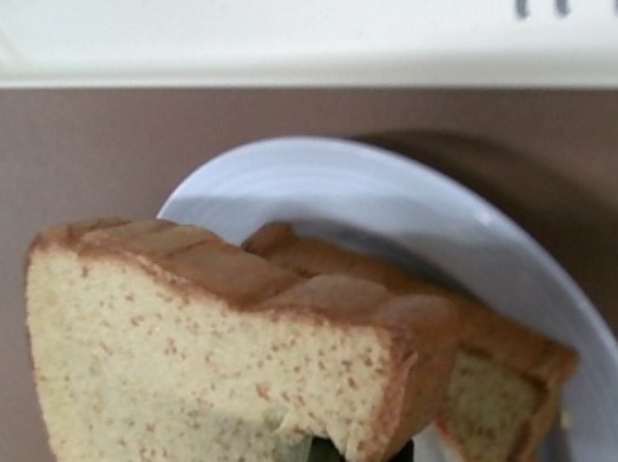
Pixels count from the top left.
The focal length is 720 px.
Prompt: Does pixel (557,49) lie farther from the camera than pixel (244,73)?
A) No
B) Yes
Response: A

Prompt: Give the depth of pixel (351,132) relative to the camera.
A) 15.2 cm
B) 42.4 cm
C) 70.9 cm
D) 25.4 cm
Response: D

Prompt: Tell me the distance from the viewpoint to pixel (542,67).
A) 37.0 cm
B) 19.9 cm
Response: B

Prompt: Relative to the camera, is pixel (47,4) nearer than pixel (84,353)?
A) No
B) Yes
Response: A

